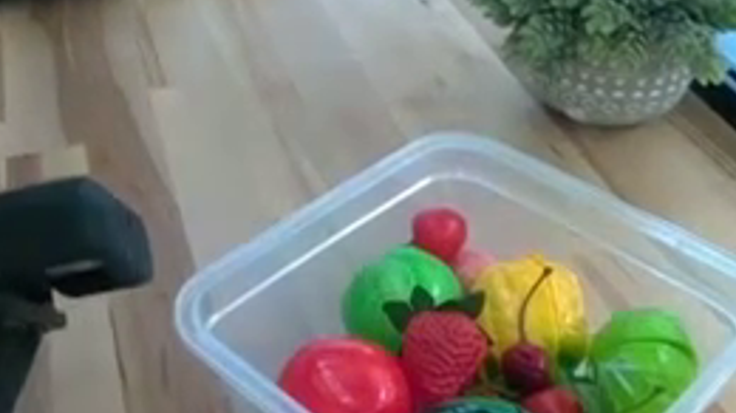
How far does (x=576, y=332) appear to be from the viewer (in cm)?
35.9

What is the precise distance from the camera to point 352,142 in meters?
0.538

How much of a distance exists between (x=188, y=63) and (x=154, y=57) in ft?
0.084

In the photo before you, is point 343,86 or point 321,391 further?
point 343,86

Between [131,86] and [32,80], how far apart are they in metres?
0.067

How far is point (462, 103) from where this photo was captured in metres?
0.572

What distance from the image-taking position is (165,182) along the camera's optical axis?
0.509m

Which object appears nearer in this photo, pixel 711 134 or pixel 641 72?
pixel 641 72

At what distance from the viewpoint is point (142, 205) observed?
0.493m

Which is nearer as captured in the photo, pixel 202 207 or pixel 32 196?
pixel 32 196

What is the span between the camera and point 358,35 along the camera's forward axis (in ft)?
2.113

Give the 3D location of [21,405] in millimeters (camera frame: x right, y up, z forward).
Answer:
(-147, -85, 382)

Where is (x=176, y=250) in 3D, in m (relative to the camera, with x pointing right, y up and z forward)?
(-0.096, -0.022, 0.462)

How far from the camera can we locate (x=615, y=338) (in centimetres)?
35.1

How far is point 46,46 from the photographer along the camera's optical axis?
63.4 centimetres

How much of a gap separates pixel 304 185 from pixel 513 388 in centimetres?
19.6

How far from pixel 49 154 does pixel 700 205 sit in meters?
0.361

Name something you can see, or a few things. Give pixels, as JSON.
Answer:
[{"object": "tub", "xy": [697, 275]}]
